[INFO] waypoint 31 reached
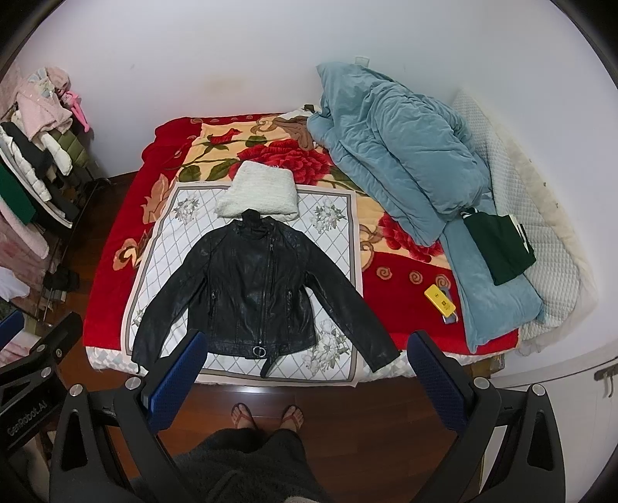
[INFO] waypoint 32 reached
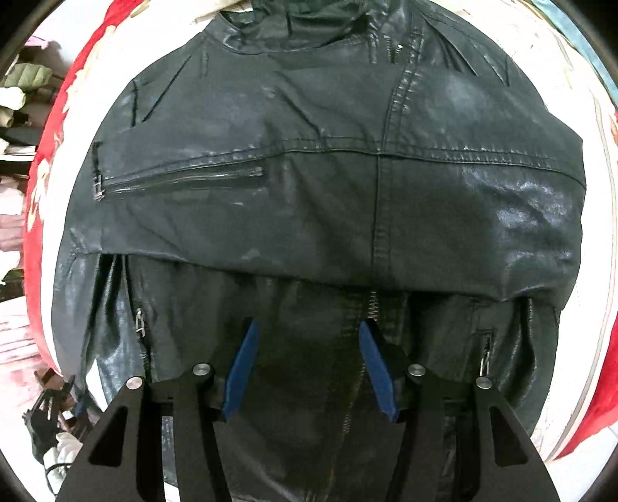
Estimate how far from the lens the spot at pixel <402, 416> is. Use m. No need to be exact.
about 0.06m
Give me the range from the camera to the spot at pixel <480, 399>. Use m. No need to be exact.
about 0.05m
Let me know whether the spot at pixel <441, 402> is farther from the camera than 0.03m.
yep
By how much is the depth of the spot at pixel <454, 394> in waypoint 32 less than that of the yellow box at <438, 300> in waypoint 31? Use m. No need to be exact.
0.75m
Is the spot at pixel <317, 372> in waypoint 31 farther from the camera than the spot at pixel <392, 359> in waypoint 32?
yep
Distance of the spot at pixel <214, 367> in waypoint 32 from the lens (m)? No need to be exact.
about 0.08m
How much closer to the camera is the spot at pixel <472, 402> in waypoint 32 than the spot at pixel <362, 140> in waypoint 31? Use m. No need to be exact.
0.91m
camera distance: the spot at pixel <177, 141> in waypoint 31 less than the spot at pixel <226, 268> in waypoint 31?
nope
